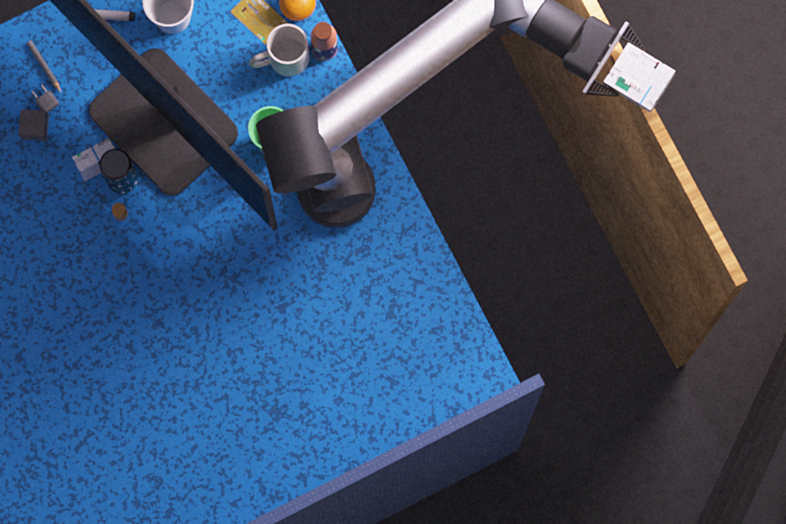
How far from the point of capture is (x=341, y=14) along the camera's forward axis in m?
5.943

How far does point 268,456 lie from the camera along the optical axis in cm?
502.1

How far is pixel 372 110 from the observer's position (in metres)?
4.706

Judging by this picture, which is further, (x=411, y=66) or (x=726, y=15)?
(x=726, y=15)

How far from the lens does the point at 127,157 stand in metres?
4.968

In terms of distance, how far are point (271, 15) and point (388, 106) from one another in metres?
0.494

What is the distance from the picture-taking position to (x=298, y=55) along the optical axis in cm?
513.0

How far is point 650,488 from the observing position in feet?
18.993

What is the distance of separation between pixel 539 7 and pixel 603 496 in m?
1.310

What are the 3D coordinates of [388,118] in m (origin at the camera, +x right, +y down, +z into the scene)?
(-0.009, -0.282, 5.908)

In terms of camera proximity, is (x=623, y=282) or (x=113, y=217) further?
(x=623, y=282)

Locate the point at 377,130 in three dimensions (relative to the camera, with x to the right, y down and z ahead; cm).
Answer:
(-2.6, -22.3, 511.2)

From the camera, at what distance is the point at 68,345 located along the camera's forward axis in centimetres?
505.2

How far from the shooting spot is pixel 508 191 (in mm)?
5884

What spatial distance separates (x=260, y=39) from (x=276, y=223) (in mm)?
378

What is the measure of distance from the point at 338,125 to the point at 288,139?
8.9cm

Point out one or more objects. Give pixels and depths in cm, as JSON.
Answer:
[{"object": "mug", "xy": [285, 51], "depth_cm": 513.1}, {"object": "charger", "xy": [46, 101], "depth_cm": 510.6}]

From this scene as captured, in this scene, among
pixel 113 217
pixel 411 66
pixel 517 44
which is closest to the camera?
pixel 411 66
